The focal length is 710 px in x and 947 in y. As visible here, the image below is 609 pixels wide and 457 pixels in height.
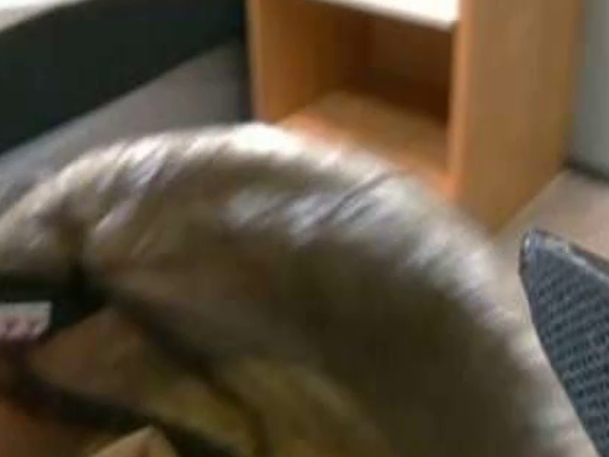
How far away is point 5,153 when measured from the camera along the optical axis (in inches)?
37.81

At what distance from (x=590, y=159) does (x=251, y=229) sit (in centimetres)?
107.3

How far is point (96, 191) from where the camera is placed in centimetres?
25.2

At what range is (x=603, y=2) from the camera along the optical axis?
113.8 centimetres

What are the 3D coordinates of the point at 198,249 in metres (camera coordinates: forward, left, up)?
(0.271, 0.042, -0.007)

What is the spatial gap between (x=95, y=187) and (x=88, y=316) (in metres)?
0.07

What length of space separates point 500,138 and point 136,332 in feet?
2.79

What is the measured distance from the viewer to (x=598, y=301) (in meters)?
0.11

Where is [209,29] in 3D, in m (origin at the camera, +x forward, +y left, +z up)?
(1.199, 0.166, 0.250)

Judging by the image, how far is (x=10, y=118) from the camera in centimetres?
95.3

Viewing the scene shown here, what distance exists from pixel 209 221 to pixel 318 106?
43.66 inches

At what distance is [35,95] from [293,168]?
83.9 cm

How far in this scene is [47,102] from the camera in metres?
0.99

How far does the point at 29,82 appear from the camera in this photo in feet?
3.15

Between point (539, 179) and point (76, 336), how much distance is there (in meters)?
1.02

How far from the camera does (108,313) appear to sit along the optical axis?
0.30m

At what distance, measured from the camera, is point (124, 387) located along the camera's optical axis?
0.34 meters

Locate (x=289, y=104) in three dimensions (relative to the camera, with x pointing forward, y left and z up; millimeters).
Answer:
(1303, 35, 166)
